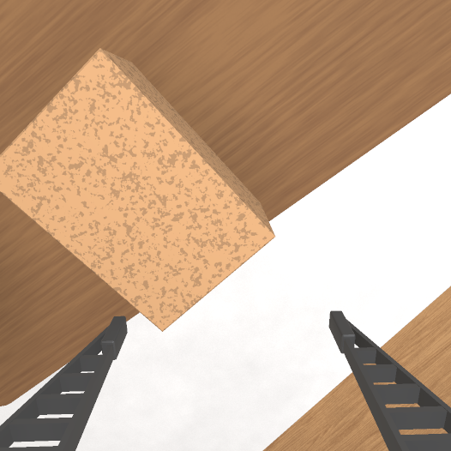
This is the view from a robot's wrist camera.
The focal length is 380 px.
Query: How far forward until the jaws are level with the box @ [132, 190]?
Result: About 0.5 inches
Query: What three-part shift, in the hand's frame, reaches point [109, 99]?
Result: Left: 1.7 inches, up: 3.4 inches, forward: 0.5 inches
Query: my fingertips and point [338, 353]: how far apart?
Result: About 5.1 inches
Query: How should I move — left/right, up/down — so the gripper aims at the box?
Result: Left: 1.5 inches, up: 2.1 inches
